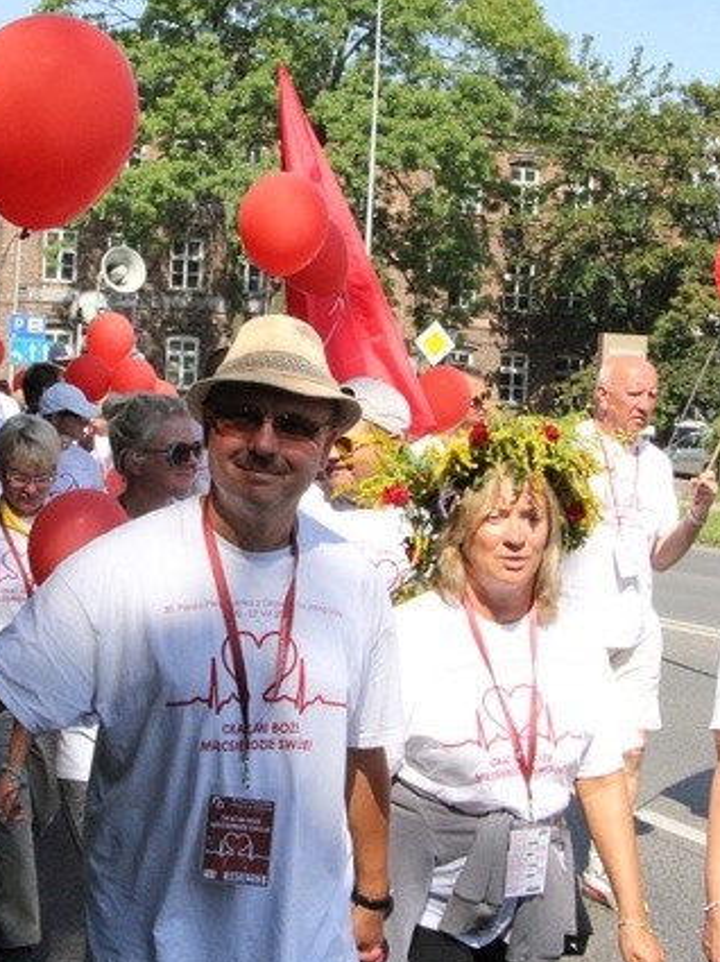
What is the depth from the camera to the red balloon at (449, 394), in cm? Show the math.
Edge pixels: (440, 364), (456, 428)
True span parallel to the image plane ≈ 35.0 cm
Apparent span = sqrt((456 - 440)^2 + (428 - 364)^2) = 66 px
Focal length ≈ 1560 px
Depth = focal length * true span / apparent span = 1560 * 35.0 / 66 = 827.3 cm
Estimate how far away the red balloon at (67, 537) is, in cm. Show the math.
Edge pixels: (28, 563), (116, 498)
True span parallel to the image plane ≈ 29.8 cm
Apparent span = sqrt((116 - 28)^2 + (563 - 498)^2) = 109 px
Depth = focal length * true span / apparent span = 1560 * 29.8 / 109 = 426.5 cm
